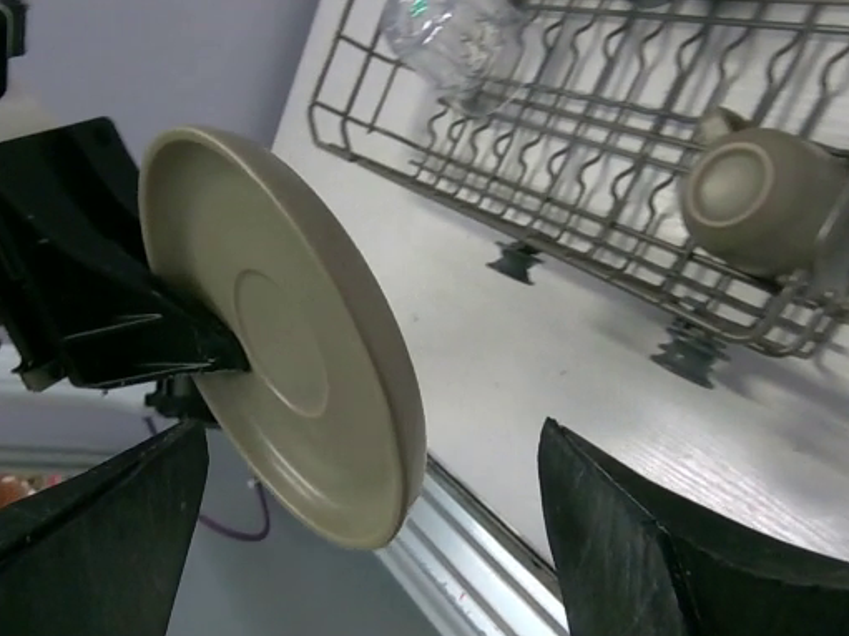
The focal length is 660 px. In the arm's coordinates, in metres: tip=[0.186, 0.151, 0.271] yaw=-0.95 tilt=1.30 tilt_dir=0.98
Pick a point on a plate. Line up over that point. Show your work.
Plate: pixel (323, 417)
Spot straight below the gripper: (400, 436)
Offset right in the image: about -0.065 m
Offset up in the image: about 0.014 m
Image right, in the arm's axes = (cos(yaw), sin(yaw)) = (cos(-0.95), sin(-0.95)) = (0.582, -0.813)
Image up, in the arm's axes = (-sin(yaw), cos(yaw)) = (0.813, 0.582)
Move = offset right * image right + offset up * image up = -0.065 * (0.582, -0.813) + 0.014 * (0.813, 0.582) = (-0.026, 0.061) m
New position = tip + move = (0.186, 0.151) + (-0.026, 0.061) = (0.160, 0.212) m
Distance to move = sqrt((-0.026)^2 + 0.061^2) = 0.066 m
Lined up before the move (within 0.02 m)? 0.066 >= 0.02, so no
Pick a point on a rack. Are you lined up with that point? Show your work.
Rack: pixel (788, 40)
Spot straight below the gripper: (400, 436)
Offset right in the image: about 0.018 m
Offset up in the image: about 0.230 m
Image right, in the arm's axes = (cos(yaw), sin(yaw)) = (cos(-0.95), sin(-0.95)) = (0.582, -0.813)
Image up, in the arm's axes = (-sin(yaw), cos(yaw)) = (0.813, 0.582)
Move = offset right * image right + offset up * image up = 0.018 * (0.582, -0.813) + 0.230 * (0.813, 0.582) = (0.197, 0.119) m
New position = tip + move = (0.186, 0.151) + (0.197, 0.119) = (0.383, 0.270) m
Distance to move = sqrt(0.197^2 + 0.119^2) = 0.230 m
Lined up (within 0.02 m)? 0.230 >= 0.02, so no
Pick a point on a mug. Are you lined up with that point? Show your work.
Mug: pixel (763, 188)
Spot straight below the gripper: (400, 436)
Offset right in the image: about 0.018 m
Offset up in the image: about 0.123 m
Image right, in the arm's axes = (cos(yaw), sin(yaw)) = (cos(-0.95), sin(-0.95)) = (0.582, -0.813)
Image up, in the arm's axes = (-sin(yaw), cos(yaw)) = (0.813, 0.582)
Move = offset right * image right + offset up * image up = 0.018 * (0.582, -0.813) + 0.123 * (0.813, 0.582) = (0.110, 0.057) m
New position = tip + move = (0.186, 0.151) + (0.110, 0.057) = (0.296, 0.208) m
Distance to move = sqrt(0.110^2 + 0.057^2) = 0.124 m
Lined up (within 0.02 m)? 0.124 >= 0.02, so no
